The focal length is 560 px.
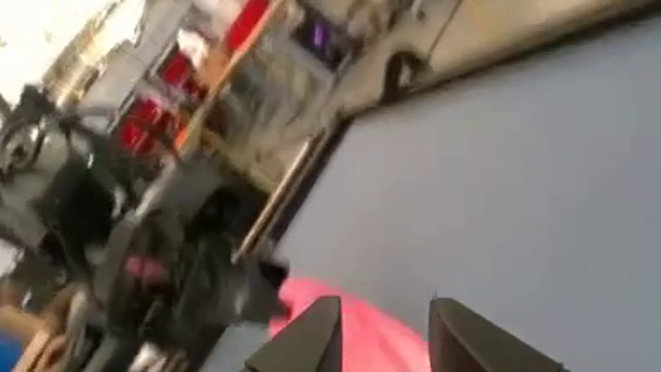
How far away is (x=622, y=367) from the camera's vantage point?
209 mm

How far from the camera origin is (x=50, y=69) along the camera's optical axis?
4.079m

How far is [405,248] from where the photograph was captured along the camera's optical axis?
1.442 feet

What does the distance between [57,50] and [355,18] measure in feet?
7.388

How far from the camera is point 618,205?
0.895ft

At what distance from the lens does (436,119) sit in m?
0.558

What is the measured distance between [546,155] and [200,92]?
4.267m

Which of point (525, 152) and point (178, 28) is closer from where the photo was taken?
point (525, 152)

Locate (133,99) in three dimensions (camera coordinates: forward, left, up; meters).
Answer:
(4.255, 1.479, 0.645)

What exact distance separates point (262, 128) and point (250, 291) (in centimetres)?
436.1

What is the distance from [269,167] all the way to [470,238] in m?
4.153

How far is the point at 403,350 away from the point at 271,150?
4.339 meters

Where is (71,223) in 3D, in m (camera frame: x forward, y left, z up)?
(0.424, 0.197, -0.029)

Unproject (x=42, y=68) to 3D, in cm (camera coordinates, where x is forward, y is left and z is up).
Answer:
(405.7, 206.3, 83.7)

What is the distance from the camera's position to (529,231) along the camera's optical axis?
320mm

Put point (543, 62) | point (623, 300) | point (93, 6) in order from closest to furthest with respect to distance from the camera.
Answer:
point (623, 300), point (543, 62), point (93, 6)

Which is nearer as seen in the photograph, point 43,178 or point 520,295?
point 520,295

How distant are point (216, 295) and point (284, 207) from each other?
424mm

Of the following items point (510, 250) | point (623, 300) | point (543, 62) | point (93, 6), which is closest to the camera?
point (623, 300)

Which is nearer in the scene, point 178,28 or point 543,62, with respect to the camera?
point 543,62

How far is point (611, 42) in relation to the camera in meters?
0.373

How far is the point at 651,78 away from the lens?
316mm

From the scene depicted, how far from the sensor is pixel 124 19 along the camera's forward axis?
13.692ft
